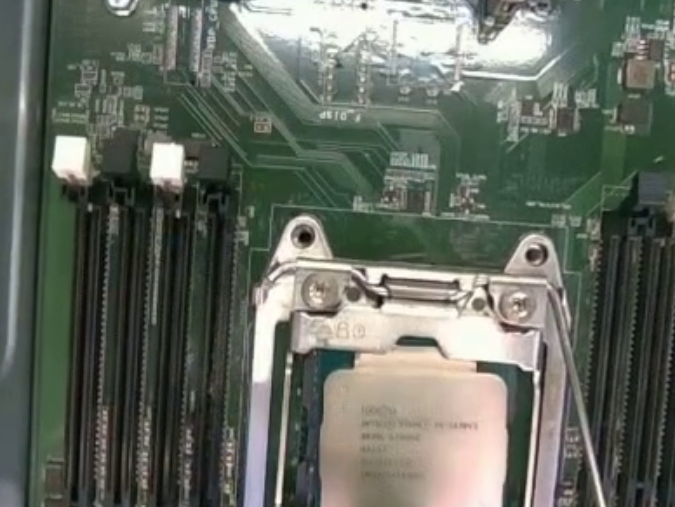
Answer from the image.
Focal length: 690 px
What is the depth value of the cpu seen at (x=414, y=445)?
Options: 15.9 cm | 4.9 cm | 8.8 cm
15.9 cm
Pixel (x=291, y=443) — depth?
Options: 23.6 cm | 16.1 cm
16.1 cm
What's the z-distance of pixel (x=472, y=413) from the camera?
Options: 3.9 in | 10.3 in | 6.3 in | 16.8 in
6.3 in
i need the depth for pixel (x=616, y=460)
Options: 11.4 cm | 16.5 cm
16.5 cm
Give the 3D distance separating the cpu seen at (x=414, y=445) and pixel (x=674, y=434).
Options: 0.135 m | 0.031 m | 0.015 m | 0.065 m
0.065 m
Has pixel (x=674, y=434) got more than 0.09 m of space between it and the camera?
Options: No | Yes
Yes
